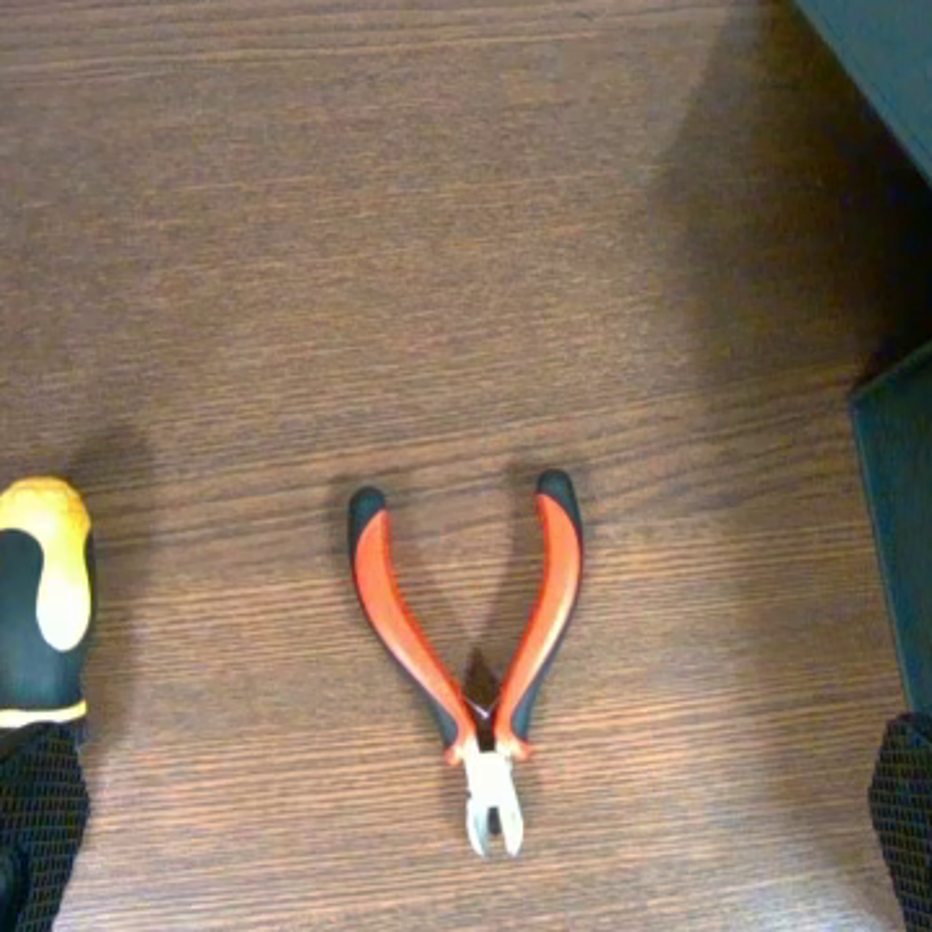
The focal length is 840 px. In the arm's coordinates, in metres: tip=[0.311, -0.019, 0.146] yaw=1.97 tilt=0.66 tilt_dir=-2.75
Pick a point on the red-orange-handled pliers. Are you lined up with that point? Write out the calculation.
Red-orange-handled pliers: pixel (485, 733)
Going straight down, the gripper lands at: (476, 693)
Error right in the image ~ 0.003 m
Error up in the image ~ -0.011 m
Image right, in the arm's axes = (cos(yaw), sin(yaw)) = (cos(1.97), sin(1.97)) = (-0.389, 0.921)
Image up, in the arm's axes = (-sin(yaw), cos(yaw)) = (-0.921, -0.389)
Move = error right * image right + error up * image up = 0.003 * (-0.389, 0.921) + (-0.011) * (-0.921, -0.389) = (0.009, 0.007) m
Goal = tip + move = (0.311, -0.019) + (0.009, 0.007) = (0.320, -0.012) m
Length of the move = sqrt(0.009**2 + 0.007**2) = 0.011 m
Lined up (within 0.02 m)? 0.011 < 0.02, so yes
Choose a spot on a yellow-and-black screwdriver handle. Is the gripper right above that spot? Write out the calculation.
Yellow-and-black screwdriver handle: pixel (34, 578)
Going straight down, the gripper lands at: (476, 693)
Error right in the image ~ -0.117 m
Error up in the image ~ 0.030 m
Image right, in the arm's axes = (cos(yaw), sin(yaw)) = (cos(1.97), sin(1.97)) = (-0.389, 0.921)
Image up, in the arm's axes = (-sin(yaw), cos(yaw)) = (-0.921, -0.389)
Move = error right * image right + error up * image up = -0.117 * (-0.389, 0.921) + 0.030 * (-0.921, -0.389) = (0.018, -0.119) m
Goal = tip + move = (0.311, -0.019) + (0.018, -0.119) = (0.329, -0.138) m
Length of the move = sqrt(0.018**2 + (-0.119)**2) = 0.120 m
Lined up (within 0.02 m)? 0.120 >= 0.02, so no
